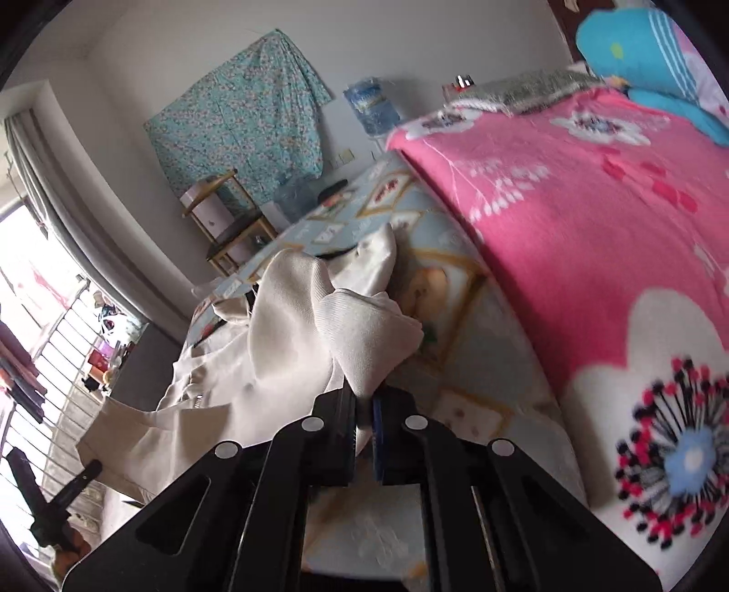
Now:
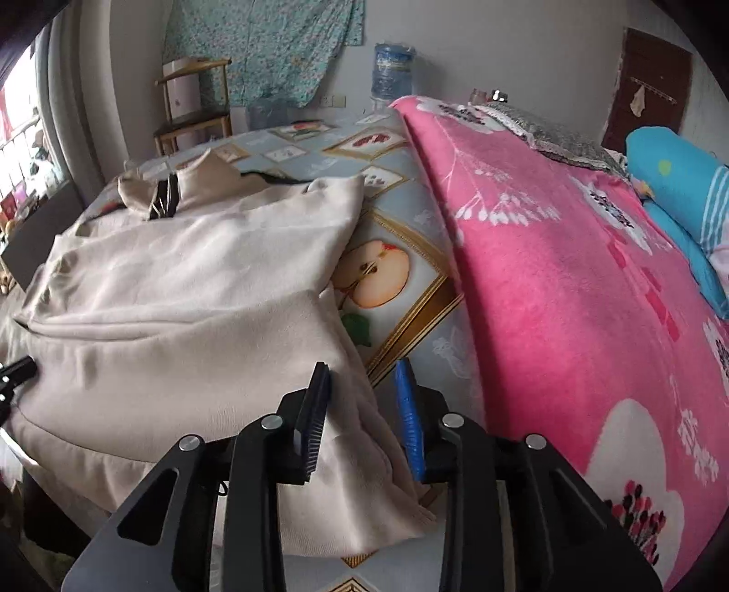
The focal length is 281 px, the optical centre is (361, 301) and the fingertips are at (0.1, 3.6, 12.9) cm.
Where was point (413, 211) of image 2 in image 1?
[437, 237]
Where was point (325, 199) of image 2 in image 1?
[371, 252]
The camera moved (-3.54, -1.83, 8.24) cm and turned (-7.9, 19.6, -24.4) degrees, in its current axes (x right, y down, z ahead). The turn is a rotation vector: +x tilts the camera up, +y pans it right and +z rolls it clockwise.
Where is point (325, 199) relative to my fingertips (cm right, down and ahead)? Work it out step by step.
Same point in image 1: (371, 252)
Lens distortion: too large to triangulate
Depth by eye ≈ 26.6 cm
Right of the camera ≈ -3.6 cm
Down from the camera ≈ -10.2 cm
Offset = (right, down, depth) - fingertips = (-3.6, -10.2, 26.6) - (0.1, 3.6, 12.9) = (-3.7, -13.8, 13.7) cm
Between the fingers? no
